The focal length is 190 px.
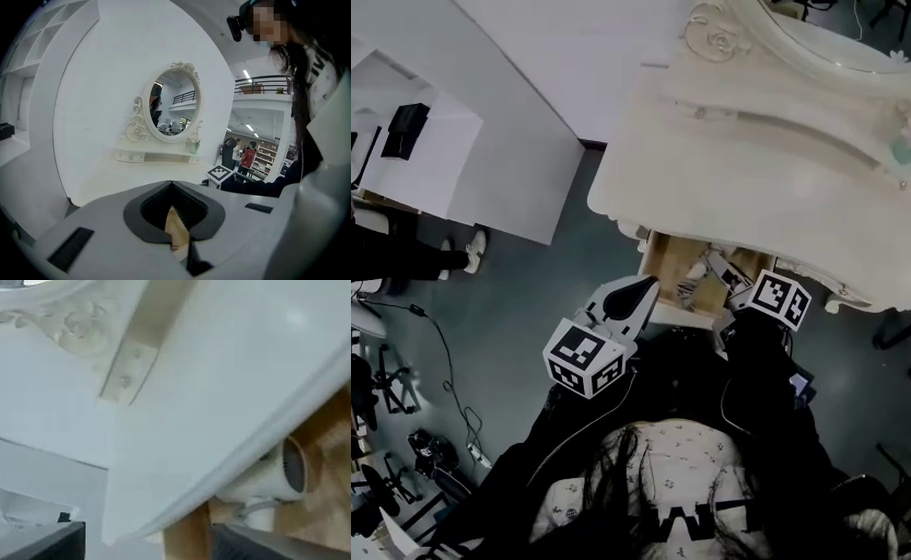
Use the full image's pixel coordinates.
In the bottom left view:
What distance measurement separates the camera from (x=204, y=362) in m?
0.215

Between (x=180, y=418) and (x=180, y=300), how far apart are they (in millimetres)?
244

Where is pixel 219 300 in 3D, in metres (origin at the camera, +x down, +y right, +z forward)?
(-0.152, 0.059, 0.223)

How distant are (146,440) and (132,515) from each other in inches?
4.60

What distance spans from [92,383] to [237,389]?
20.15 inches

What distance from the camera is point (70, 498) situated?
765 millimetres

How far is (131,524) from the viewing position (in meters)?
0.243

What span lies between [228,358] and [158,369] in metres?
0.184

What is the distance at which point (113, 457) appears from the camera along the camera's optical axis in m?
0.440

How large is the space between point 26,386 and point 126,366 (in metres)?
0.432

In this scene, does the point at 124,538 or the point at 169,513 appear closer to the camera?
the point at 169,513

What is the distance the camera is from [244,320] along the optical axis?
172mm

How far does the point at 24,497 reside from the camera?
110.0cm

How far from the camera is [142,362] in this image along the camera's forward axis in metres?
0.369

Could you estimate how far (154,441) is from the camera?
0.270 metres

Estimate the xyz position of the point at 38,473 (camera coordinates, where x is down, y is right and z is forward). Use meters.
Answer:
(0.258, -0.651, 0.741)

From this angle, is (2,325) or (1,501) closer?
(2,325)

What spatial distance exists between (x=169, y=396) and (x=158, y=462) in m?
0.097

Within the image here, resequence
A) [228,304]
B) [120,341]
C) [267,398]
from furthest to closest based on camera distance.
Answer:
[120,341]
[228,304]
[267,398]

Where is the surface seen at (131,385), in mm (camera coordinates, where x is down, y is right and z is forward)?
(-77, -93, 396)

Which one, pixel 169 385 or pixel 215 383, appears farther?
pixel 169 385

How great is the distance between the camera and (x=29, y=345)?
428 mm

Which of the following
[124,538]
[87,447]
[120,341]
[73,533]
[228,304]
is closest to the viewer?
[73,533]
